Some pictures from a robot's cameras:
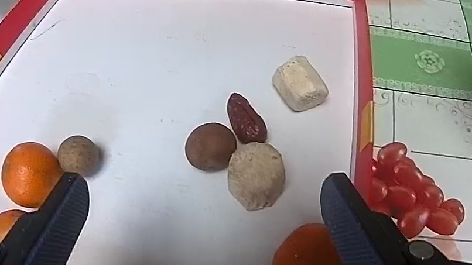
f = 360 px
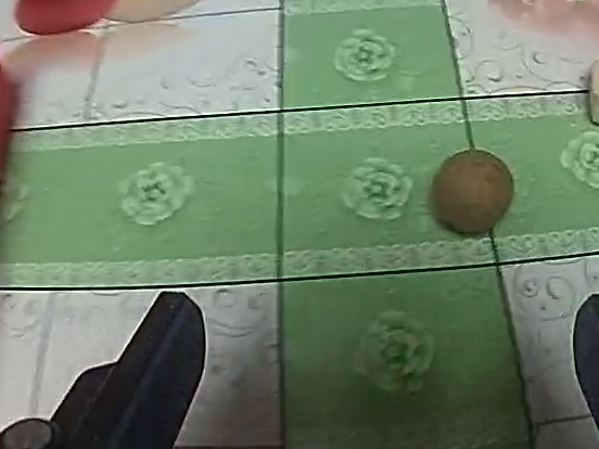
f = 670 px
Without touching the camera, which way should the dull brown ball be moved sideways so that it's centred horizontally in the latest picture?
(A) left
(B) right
(A) left
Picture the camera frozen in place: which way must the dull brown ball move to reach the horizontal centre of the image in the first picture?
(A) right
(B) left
(A) right
